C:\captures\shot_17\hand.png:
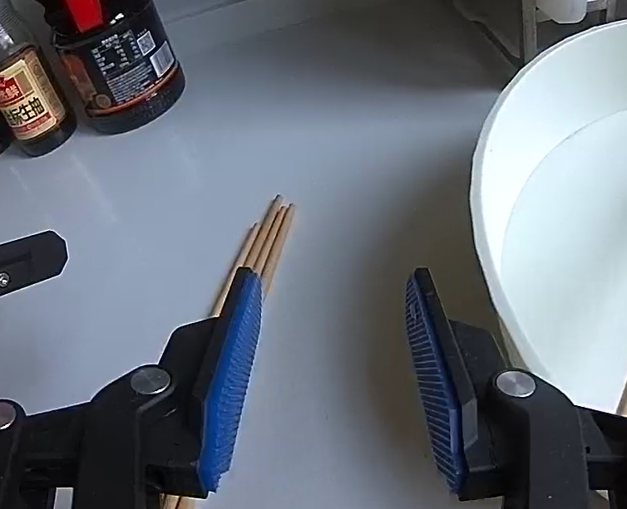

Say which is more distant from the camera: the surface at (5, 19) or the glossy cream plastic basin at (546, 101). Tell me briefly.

My answer is the surface at (5, 19).

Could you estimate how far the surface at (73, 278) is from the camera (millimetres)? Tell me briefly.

Maybe 326mm.

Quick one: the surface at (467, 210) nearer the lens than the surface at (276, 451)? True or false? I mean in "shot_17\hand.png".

false

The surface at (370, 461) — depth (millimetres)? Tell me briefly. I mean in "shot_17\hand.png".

About 208mm from the camera.

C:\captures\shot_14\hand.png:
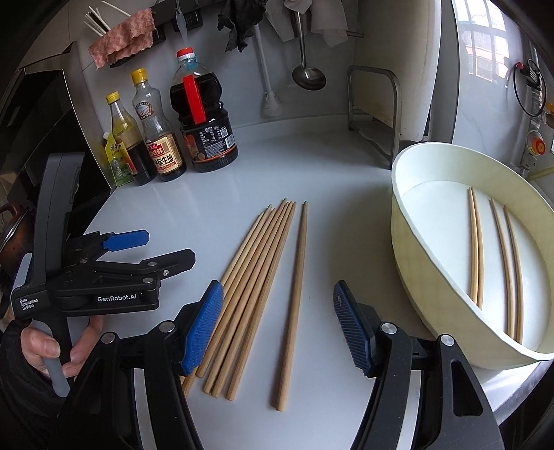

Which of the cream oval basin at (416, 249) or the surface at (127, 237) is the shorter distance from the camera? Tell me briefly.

The cream oval basin at (416, 249) sits closer.

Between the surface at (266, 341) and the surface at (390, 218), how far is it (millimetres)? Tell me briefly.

Roughly 200mm in a straight line.

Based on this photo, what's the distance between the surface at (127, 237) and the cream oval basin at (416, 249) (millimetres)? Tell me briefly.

Approximately 278mm.

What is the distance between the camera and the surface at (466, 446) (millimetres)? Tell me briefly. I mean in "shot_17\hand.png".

Around 73mm.

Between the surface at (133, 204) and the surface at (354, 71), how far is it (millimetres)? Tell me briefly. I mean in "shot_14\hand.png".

Looks like 558mm.

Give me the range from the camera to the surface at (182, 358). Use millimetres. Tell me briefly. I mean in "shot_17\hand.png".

About 92mm from the camera.

